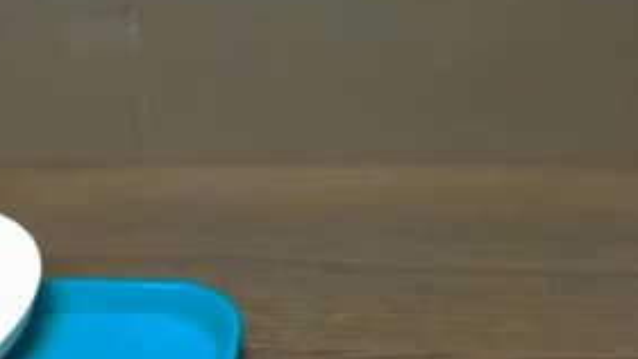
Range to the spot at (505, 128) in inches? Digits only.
24.6
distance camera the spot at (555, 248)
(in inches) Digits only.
19.9
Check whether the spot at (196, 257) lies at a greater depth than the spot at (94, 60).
No
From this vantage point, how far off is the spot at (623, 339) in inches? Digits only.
16.4
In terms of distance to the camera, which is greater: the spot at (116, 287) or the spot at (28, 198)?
spot at (28, 198)
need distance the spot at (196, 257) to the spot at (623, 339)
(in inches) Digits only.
10.4
